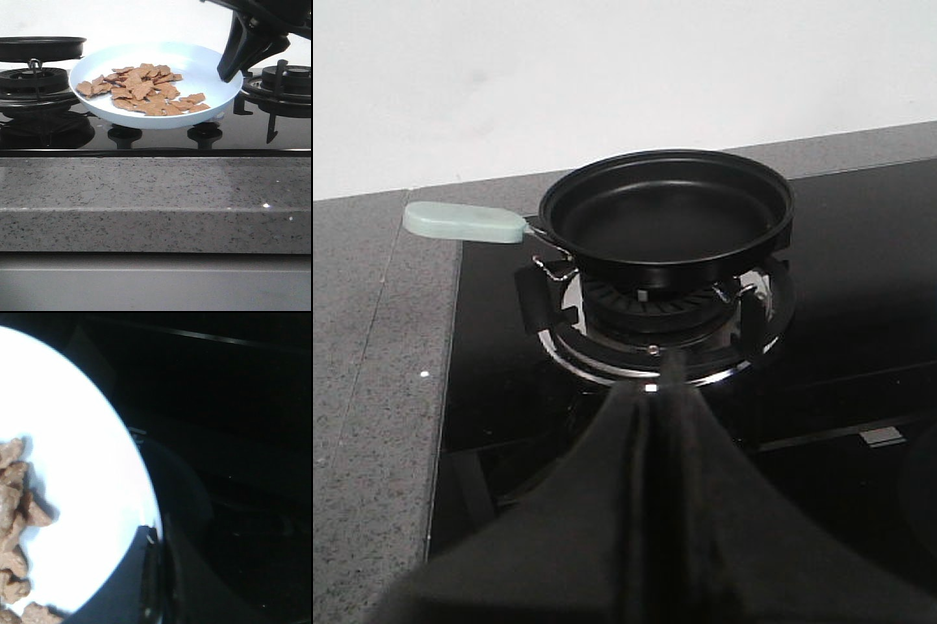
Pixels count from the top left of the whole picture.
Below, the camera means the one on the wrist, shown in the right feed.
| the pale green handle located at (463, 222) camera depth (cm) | 33.8 |
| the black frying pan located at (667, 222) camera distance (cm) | 44.7 |
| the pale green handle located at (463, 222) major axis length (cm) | 6.5 |
